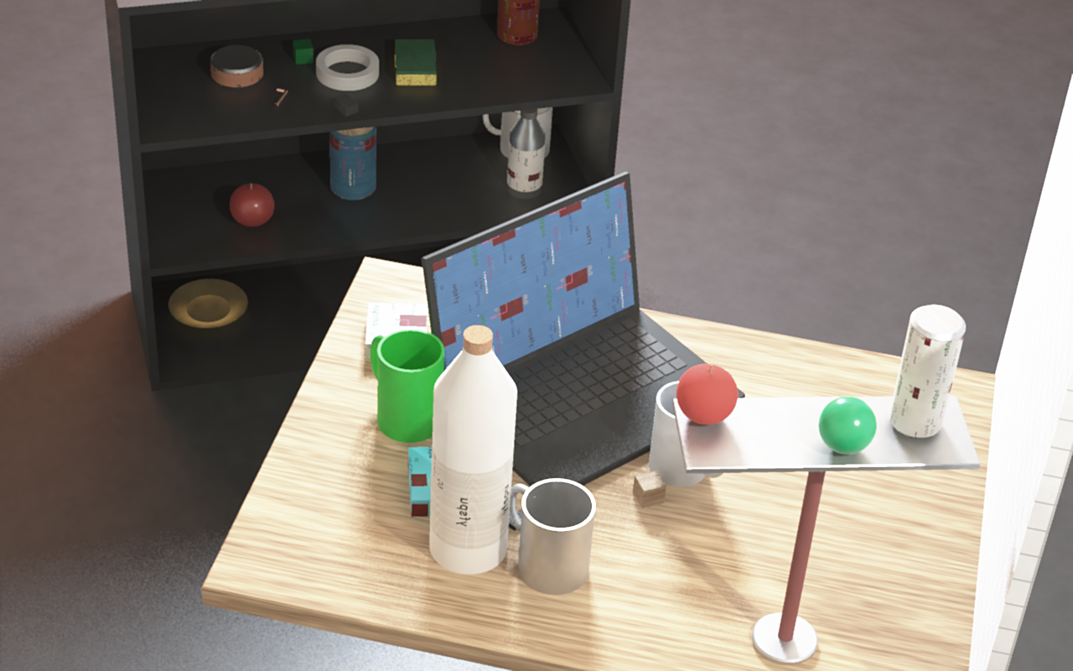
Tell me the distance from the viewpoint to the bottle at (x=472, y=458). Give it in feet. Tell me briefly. Approximately 7.2 feet.
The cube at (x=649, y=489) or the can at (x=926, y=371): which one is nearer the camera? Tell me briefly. Should be the can.
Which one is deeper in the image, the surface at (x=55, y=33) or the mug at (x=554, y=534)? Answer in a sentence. The surface at (x=55, y=33) is the farther one.
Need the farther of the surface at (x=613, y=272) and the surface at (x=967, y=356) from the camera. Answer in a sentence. The surface at (x=967, y=356) lies farther out.
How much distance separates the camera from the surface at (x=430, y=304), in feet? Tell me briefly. Depth: 8.0 feet.
